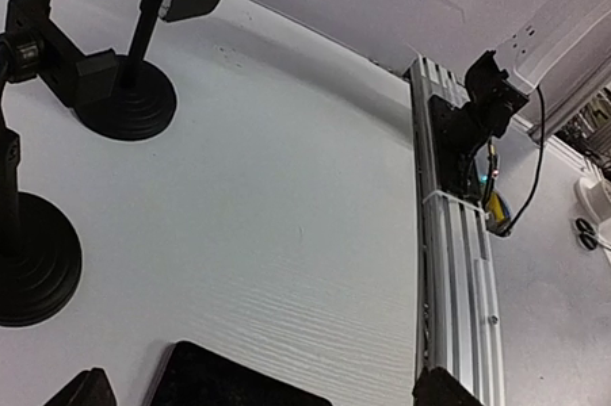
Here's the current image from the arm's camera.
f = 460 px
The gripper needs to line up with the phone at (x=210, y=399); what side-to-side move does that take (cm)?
3.9 cm left
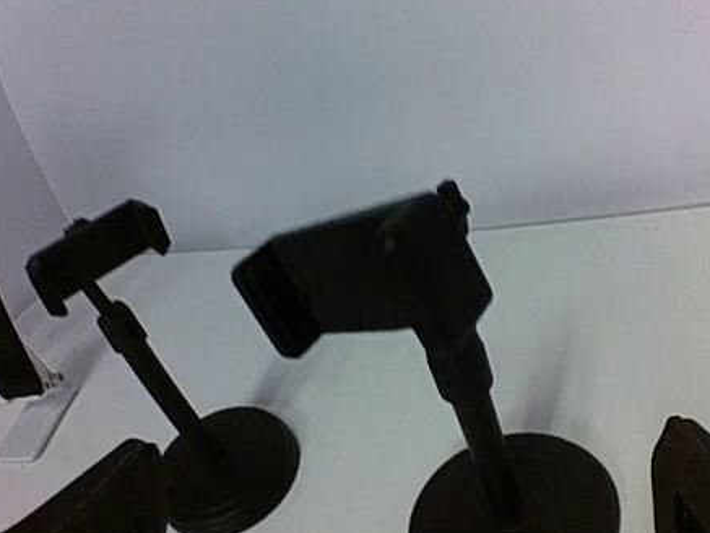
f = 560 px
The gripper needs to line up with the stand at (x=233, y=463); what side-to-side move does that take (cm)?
11.0 cm left
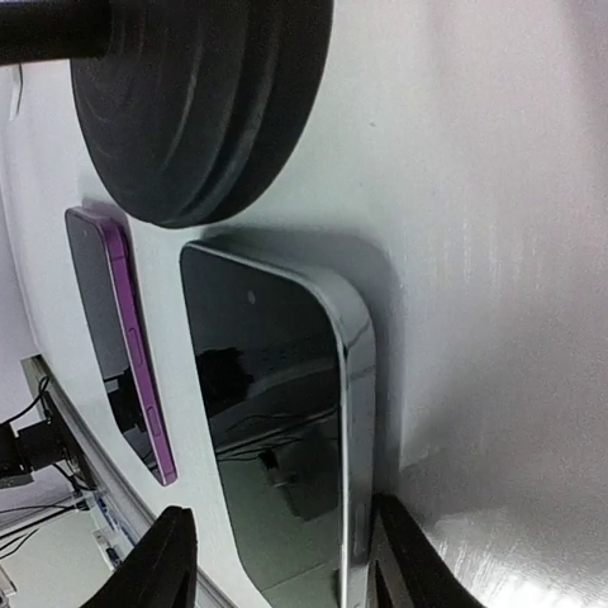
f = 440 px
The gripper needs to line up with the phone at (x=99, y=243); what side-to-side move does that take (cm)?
7.2 cm left
